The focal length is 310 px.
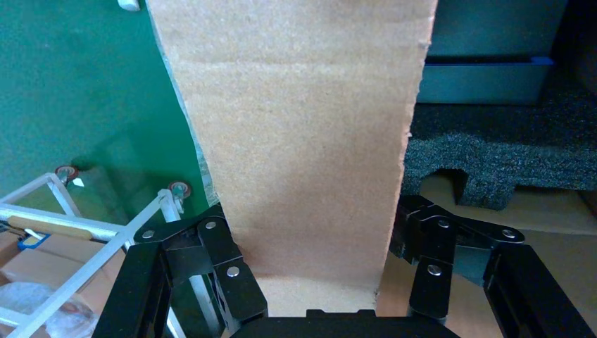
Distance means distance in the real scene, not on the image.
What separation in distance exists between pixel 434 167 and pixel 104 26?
1.266 meters

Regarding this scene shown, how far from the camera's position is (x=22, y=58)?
51.06 inches

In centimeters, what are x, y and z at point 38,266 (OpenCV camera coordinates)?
(-88.2, 31.8, 102.6)

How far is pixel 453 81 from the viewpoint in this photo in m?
0.303

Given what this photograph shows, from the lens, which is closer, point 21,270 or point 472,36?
point 472,36

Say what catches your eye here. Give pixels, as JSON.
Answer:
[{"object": "small cardboard box", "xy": [303, 141]}]

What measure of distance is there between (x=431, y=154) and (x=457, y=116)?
0.048 m

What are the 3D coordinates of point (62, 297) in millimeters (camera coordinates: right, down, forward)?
(-710, 375, 910)

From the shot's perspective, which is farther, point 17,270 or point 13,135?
point 13,135

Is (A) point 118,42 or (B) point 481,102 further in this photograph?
(A) point 118,42

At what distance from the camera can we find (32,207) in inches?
60.86

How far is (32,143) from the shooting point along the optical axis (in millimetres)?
1652

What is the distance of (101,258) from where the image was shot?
1.016 metres

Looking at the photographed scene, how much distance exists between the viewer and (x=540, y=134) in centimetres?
26.5

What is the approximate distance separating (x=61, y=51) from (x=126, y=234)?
0.795 metres

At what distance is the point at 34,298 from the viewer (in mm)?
942

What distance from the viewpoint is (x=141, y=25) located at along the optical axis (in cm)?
105.3

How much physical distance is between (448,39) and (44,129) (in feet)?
6.300
